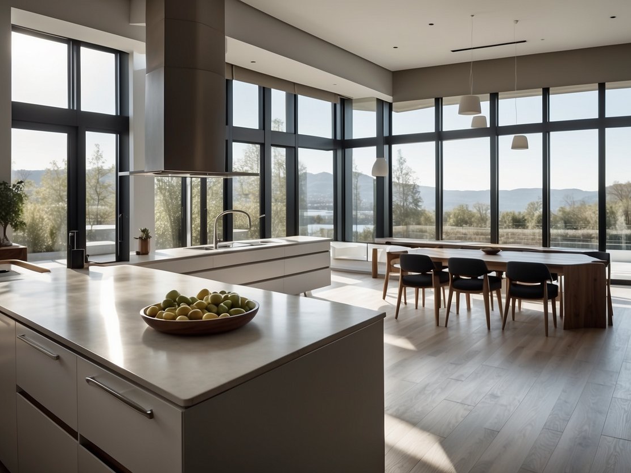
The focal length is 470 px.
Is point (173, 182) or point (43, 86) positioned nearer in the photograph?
point (43, 86)

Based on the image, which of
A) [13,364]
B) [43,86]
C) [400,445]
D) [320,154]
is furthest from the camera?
[320,154]

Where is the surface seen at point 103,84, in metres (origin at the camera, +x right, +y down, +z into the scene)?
(-2.56, -1.83, 5.68)

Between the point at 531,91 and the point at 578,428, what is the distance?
6546 millimetres

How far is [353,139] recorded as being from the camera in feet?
31.1

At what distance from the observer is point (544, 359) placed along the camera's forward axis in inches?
161

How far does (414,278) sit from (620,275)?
4.14 m

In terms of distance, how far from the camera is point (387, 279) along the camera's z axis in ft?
20.8

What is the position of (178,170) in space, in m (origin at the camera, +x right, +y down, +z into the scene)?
(-1.07, -0.52, 3.71)

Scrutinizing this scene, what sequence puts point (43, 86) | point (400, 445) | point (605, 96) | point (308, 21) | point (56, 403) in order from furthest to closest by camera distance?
point (605, 96) > point (308, 21) > point (43, 86) > point (400, 445) > point (56, 403)

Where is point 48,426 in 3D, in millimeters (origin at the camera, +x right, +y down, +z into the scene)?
(-1049, 748, 1846)

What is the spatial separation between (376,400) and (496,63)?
755 cm

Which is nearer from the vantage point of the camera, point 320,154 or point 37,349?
point 37,349

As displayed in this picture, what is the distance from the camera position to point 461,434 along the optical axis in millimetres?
2769

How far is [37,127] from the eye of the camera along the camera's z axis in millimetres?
5098

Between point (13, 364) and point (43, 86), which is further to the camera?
point (43, 86)

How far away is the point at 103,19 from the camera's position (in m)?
4.83

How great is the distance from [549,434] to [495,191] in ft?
19.9

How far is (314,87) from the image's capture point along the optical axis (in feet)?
27.1

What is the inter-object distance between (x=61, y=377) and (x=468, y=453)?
204 cm

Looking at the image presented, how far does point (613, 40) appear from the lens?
7.06 metres

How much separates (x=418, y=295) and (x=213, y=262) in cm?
297

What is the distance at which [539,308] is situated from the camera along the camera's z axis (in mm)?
6108
